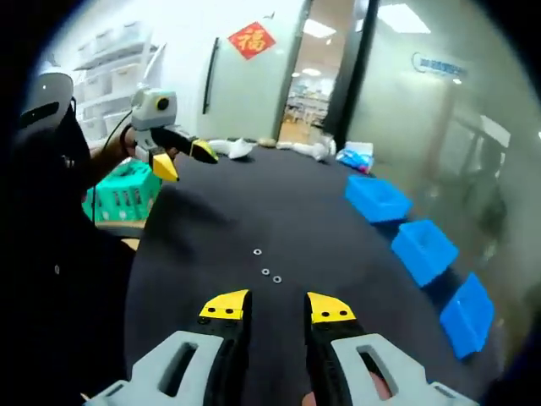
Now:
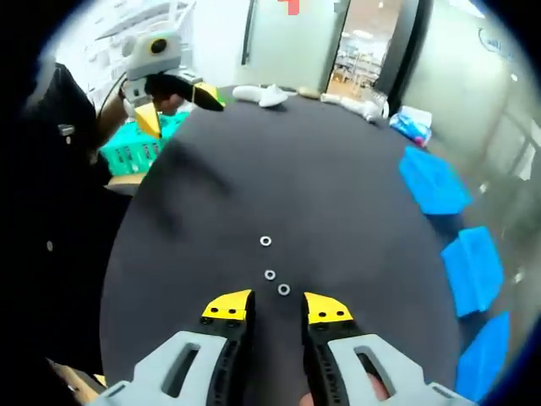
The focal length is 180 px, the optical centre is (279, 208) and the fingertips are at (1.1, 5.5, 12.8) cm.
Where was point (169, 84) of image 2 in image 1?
[169, 138]
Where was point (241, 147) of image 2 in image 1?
[225, 191]
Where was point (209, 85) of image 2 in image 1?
[204, 143]
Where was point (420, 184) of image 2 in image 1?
[363, 202]
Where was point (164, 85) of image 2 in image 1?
[165, 138]
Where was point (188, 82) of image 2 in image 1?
[187, 139]
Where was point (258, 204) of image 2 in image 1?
[245, 231]
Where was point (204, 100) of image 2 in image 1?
[200, 154]
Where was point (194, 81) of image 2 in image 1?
[191, 139]
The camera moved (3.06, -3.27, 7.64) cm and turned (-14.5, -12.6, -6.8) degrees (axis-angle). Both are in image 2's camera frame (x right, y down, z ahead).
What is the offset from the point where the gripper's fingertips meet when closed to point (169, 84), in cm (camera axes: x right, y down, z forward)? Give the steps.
Same point in image 1: (169, 138)
Lens distortion: too large to triangulate
Depth ≈ 15.4 cm
Right of the camera ≈ -14.0 cm
Down from the camera ≈ -15.8 cm
Offset = (right, down, depth) − fingertips = (-14.0, -15.8, 15.4) − (1.1, 5.5, 12.8) = (-15.1, -21.3, 2.6) cm
Would closing now pinch that exact spot? no
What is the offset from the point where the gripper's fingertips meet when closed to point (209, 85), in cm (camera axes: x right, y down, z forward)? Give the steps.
Same point in image 1: (204, 143)
Lens distortion: too large to triangulate
Depth ≈ 16.3 cm
Right of the camera ≈ -8.3 cm
Down from the camera ≈ -14.5 cm
Offset = (right, down, depth) − fingertips = (-8.3, -14.5, 16.3) − (1.1, 5.5, 12.8) = (-9.4, -20.0, 3.5) cm
Would closing now pinch that exact spot? no
